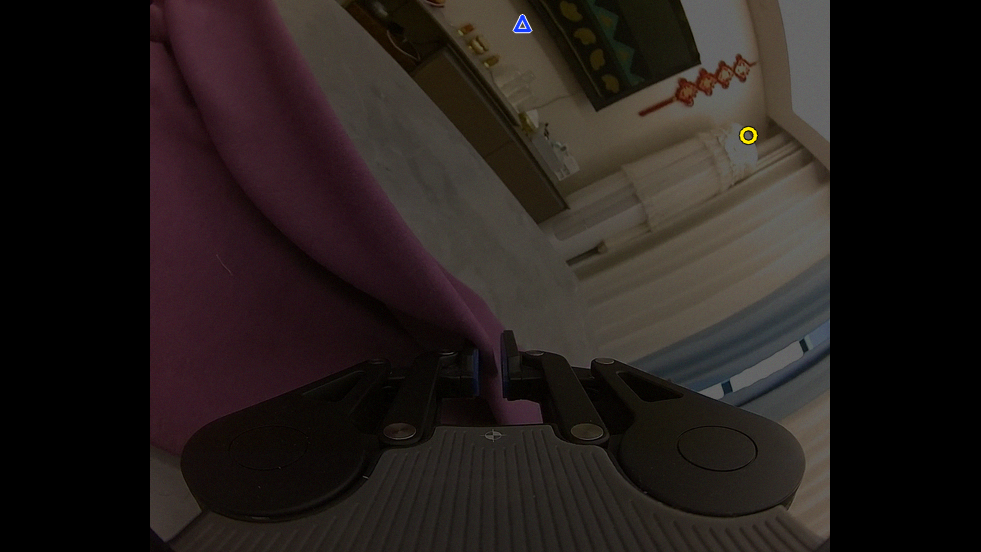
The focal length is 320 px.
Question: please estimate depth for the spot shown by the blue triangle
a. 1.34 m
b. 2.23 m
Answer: a

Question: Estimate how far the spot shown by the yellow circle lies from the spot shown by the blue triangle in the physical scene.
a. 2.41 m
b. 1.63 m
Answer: b

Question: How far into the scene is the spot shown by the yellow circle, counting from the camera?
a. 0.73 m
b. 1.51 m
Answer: b

